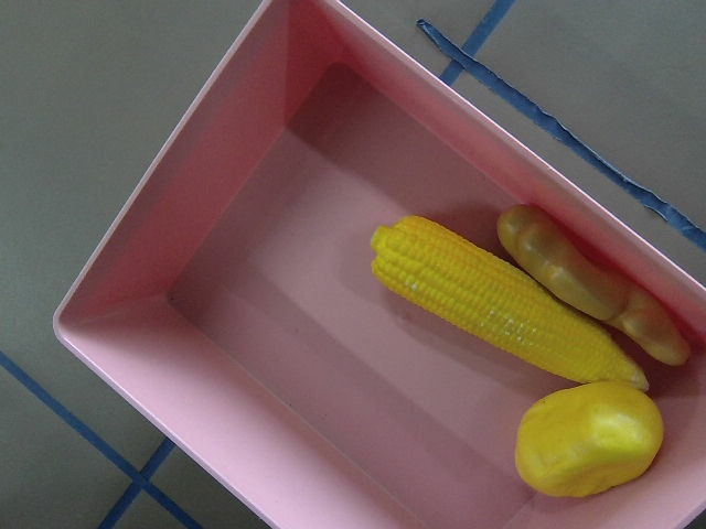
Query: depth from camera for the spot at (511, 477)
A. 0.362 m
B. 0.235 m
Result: A
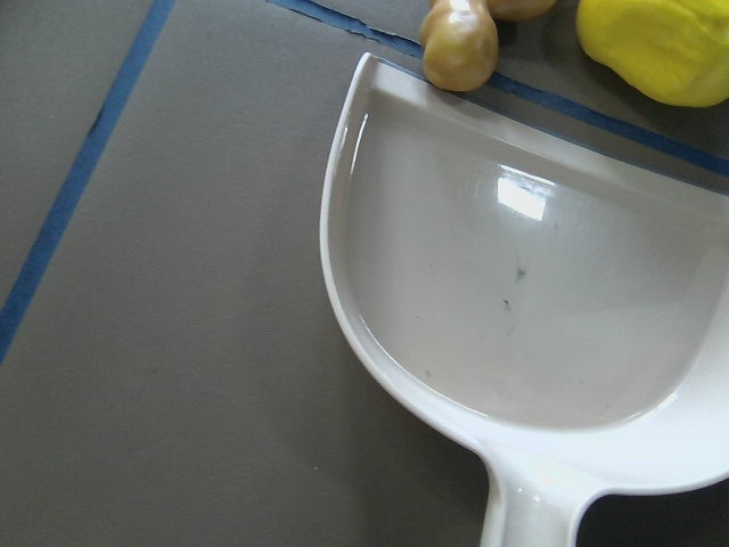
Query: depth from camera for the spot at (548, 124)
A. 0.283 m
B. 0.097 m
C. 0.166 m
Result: A
